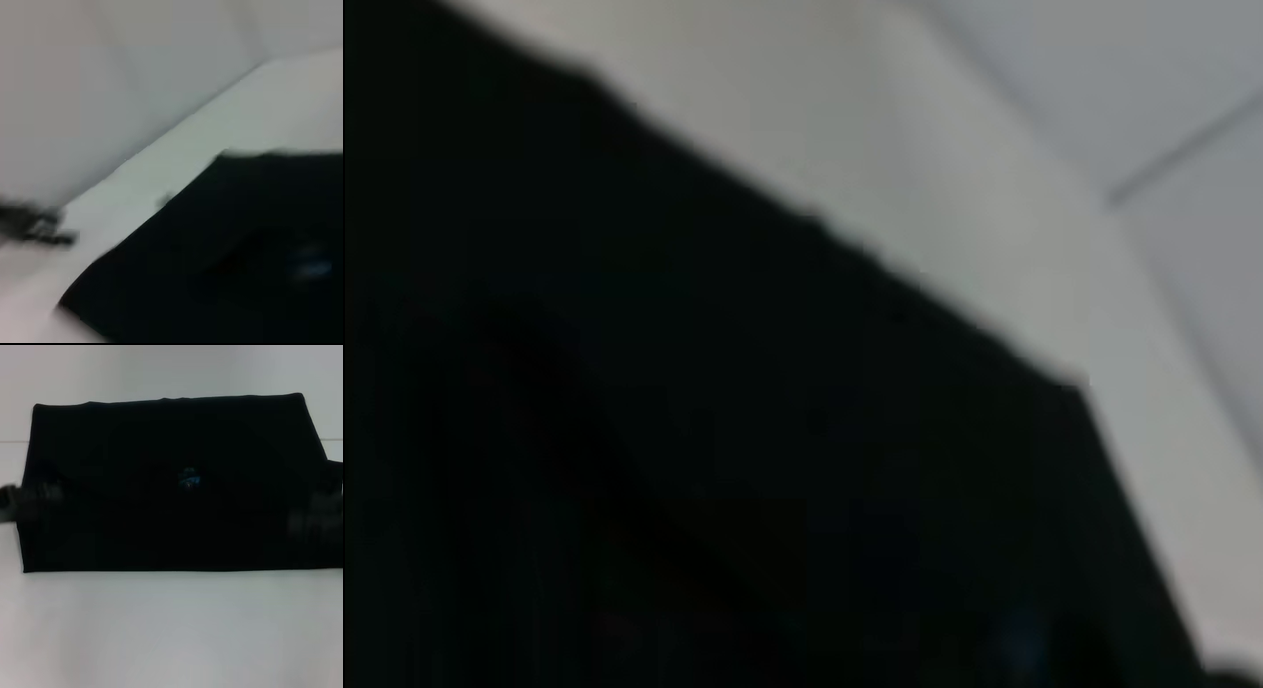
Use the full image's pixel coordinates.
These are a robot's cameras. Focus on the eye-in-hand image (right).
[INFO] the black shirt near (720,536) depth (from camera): 13.1 inches
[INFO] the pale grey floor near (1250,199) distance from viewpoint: 43.3 inches
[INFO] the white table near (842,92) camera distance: 28.3 inches
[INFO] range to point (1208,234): 44.0 inches
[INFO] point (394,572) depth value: 9.3 inches
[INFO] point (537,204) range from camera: 14.2 inches
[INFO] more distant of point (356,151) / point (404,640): Point (356,151)
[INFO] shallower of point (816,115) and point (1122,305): Point (816,115)
